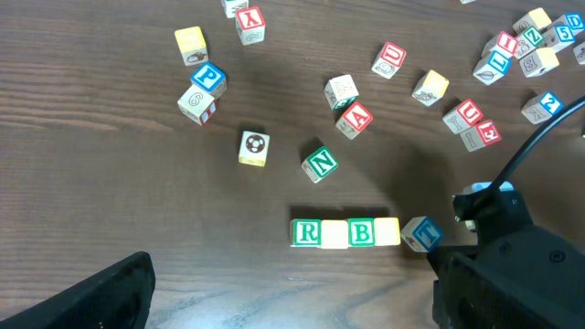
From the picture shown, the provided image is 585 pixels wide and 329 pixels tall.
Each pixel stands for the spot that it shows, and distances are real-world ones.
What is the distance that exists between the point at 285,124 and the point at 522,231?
0.854ft

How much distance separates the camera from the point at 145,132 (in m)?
0.343

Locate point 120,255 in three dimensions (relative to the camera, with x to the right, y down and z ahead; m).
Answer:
(-0.182, 0.095, 0.309)

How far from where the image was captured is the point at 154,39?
37.3 cm

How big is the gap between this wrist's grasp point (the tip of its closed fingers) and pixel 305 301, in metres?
0.260

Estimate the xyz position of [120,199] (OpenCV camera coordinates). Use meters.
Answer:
(-0.190, 0.038, 0.322)

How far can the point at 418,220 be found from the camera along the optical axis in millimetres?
341

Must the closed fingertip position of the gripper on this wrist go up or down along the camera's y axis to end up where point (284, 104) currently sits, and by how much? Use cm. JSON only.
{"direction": "up", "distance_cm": 11.1}

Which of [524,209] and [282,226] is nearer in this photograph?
[524,209]

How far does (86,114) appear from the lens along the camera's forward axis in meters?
0.338

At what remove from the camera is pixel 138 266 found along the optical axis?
87 mm

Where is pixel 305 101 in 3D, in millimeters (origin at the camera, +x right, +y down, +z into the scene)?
(15, -82, 386)

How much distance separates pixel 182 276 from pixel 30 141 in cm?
22.3

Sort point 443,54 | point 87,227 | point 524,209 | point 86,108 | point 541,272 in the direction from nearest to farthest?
point 541,272 < point 524,209 < point 87,227 < point 86,108 < point 443,54

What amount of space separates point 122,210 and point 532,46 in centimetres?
59.6

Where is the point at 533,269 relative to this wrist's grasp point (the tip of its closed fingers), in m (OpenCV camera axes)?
(0.136, 0.025, 0.071)

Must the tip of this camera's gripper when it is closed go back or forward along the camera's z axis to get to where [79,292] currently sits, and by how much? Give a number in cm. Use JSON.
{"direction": "back", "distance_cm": 2.7}

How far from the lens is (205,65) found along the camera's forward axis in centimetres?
34.3

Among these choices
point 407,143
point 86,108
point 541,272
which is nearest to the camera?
point 541,272

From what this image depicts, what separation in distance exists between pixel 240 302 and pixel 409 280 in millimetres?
198

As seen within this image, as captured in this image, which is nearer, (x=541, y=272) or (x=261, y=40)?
(x=541, y=272)

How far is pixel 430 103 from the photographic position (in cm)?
40.9

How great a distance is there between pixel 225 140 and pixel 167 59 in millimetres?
128

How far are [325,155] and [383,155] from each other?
0.300 ft

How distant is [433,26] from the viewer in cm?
45.3

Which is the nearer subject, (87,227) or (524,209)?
(524,209)

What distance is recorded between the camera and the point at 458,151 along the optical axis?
0.405 metres
